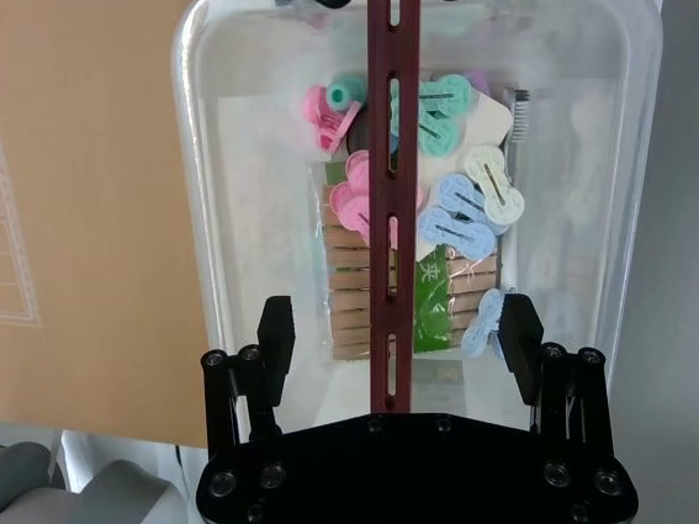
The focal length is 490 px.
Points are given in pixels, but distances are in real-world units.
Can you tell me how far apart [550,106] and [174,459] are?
57.3 centimetres

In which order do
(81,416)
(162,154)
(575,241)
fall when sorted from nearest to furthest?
(575,241), (162,154), (81,416)

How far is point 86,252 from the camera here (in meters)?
0.460

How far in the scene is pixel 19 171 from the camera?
17.61 inches

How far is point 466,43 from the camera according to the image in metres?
0.291

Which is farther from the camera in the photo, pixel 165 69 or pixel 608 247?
pixel 165 69

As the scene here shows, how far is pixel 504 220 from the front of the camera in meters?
0.303

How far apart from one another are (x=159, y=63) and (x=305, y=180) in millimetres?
172

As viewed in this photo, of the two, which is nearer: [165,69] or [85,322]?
[165,69]

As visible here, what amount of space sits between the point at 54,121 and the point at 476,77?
36.2 cm

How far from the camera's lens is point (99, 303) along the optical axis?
477mm

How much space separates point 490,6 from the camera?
0.871 feet

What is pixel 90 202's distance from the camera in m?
0.445

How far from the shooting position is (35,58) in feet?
1.362

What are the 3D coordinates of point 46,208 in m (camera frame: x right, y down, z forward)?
(-0.281, -0.049, 0.454)

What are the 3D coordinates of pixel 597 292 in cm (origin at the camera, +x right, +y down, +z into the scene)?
(17.6, 2.2, 33.6)

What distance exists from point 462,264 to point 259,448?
252 millimetres
